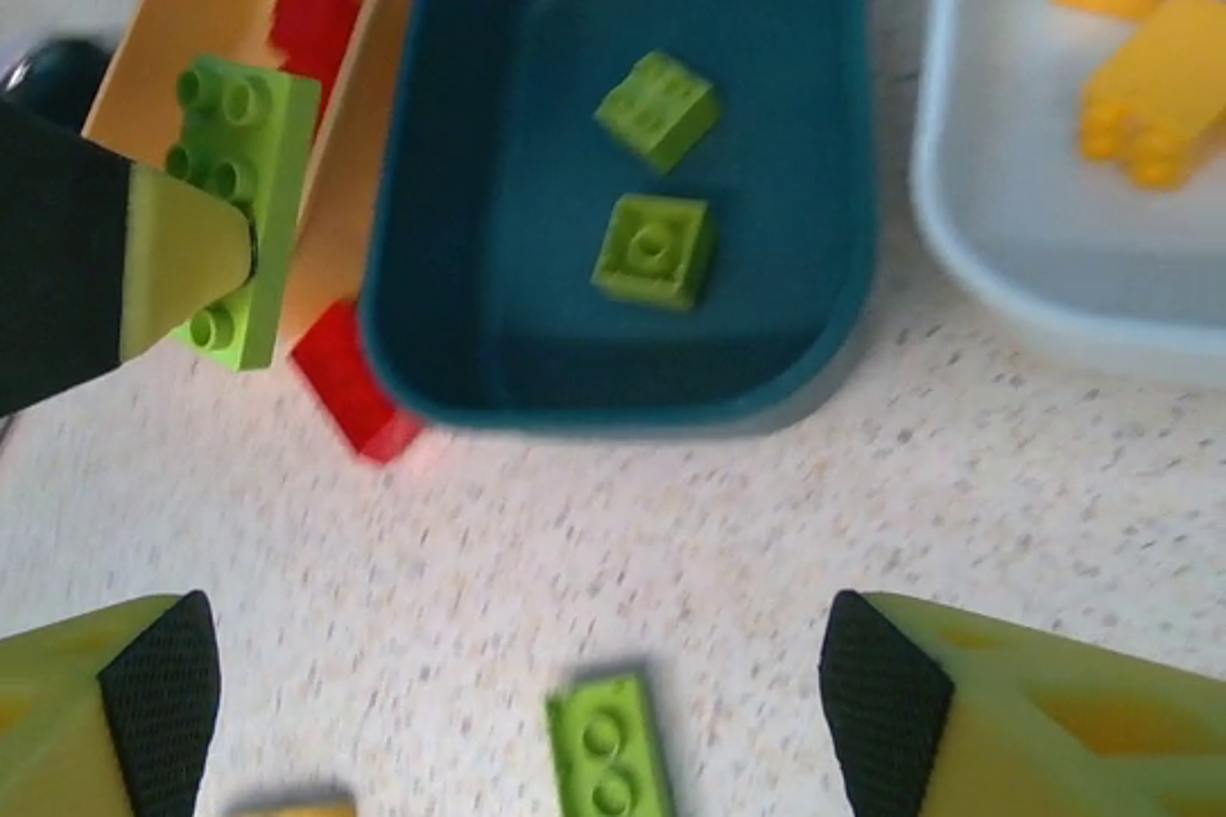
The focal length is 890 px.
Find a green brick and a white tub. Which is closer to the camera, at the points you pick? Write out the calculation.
Green brick: pixel (661, 109), depth ≈ 32.7 cm
White tub: pixel (1102, 272), depth ≈ 25.5 cm
Comparison: 25.5 < 32.7
Closer to the camera: white tub
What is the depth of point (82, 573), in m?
0.414
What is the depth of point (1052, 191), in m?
0.269
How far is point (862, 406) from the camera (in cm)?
27.7
